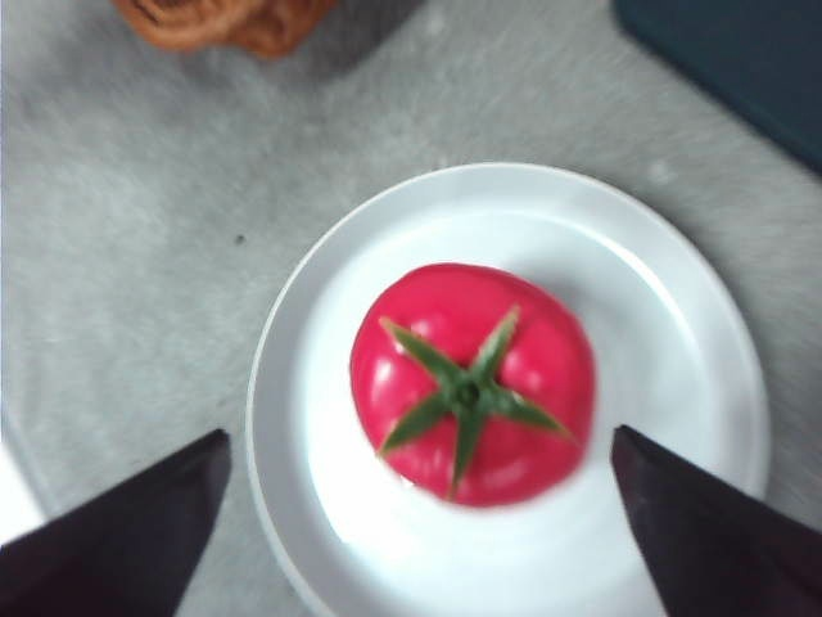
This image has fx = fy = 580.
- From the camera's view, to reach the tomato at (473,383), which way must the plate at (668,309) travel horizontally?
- left
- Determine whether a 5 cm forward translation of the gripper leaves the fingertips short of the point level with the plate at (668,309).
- yes
